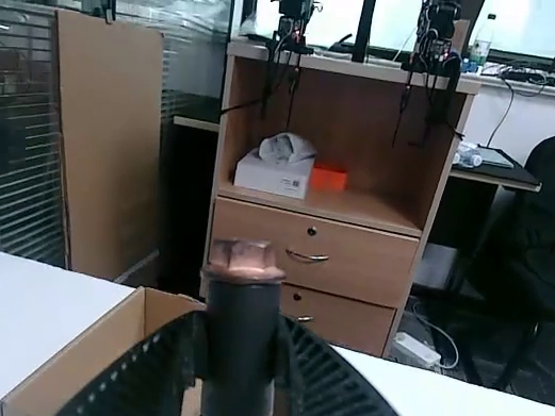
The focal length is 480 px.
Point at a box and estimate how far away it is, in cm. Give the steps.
Pixel: (286, 180)
Edges: (238, 164), (308, 178)
Size in pixels = √((308 - 238)² + (178 - 164)²) = 71 px
Physical size ≈ 19.2 cm
Depth = focal length · physical size / size in pixels = 480 · 19.2 / 71 = 129.8 cm
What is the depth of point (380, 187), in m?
1.415
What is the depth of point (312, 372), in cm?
10.5
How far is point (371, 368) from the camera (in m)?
0.412
